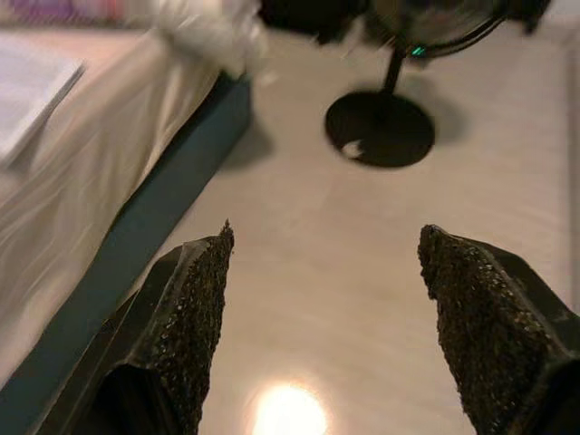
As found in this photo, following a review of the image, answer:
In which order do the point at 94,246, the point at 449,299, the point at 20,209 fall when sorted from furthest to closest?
the point at 94,246 → the point at 20,209 → the point at 449,299

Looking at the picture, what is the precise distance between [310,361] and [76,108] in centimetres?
63.1

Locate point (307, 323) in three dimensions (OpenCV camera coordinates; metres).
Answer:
(0.035, 0.235, 0.817)

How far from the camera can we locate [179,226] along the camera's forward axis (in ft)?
3.099

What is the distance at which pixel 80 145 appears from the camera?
21.10 inches

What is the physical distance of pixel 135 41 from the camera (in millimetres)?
622

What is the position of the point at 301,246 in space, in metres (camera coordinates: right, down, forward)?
(0.024, 0.073, 0.906)

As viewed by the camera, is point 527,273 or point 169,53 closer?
point 527,273

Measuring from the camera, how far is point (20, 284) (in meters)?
0.502

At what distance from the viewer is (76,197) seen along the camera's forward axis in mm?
547

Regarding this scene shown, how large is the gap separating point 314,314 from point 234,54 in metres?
0.560

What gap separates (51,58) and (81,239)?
0.894 ft

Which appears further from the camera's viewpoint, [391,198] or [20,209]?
[391,198]

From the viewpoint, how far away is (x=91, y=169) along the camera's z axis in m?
0.558

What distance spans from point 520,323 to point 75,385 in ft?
0.247

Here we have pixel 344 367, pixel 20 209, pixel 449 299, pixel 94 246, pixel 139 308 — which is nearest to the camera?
pixel 139 308

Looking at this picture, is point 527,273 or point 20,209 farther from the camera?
point 20,209

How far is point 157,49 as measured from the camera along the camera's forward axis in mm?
642

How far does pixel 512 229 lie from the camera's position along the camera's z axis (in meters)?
0.921

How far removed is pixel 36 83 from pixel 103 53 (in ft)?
0.407

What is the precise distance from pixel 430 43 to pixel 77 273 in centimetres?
85.0

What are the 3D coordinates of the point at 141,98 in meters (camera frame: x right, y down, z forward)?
(-0.257, -0.202, 0.634)

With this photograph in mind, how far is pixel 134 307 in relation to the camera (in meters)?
0.069
